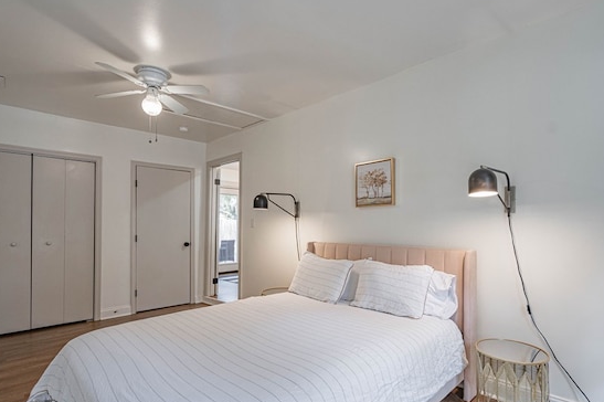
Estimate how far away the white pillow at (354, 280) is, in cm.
287.5
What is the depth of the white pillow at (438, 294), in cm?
237.1
